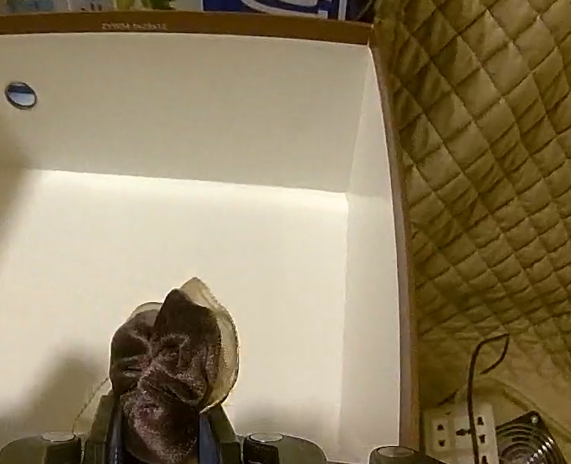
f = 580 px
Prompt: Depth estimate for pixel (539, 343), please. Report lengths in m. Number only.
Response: 0.651

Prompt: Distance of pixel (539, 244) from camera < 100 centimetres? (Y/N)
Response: Y

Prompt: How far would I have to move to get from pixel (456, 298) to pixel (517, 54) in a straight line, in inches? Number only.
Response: 10.6

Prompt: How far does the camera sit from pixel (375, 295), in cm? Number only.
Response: 22.8

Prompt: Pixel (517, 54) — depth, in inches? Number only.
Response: 15.9

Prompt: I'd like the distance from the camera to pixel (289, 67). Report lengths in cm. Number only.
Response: 29.5

